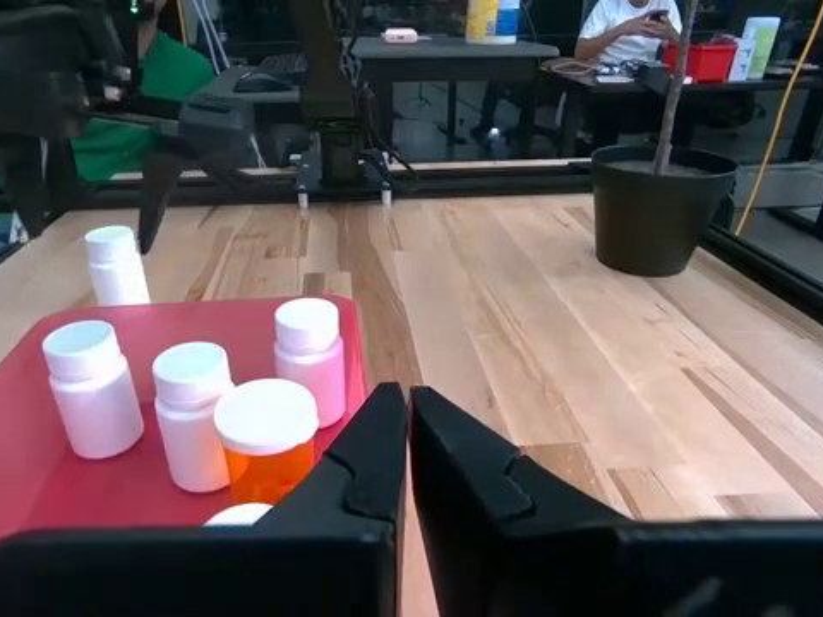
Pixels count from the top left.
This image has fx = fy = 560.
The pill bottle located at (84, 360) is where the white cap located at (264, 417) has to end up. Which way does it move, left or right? Left
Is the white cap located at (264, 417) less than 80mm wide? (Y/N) Y
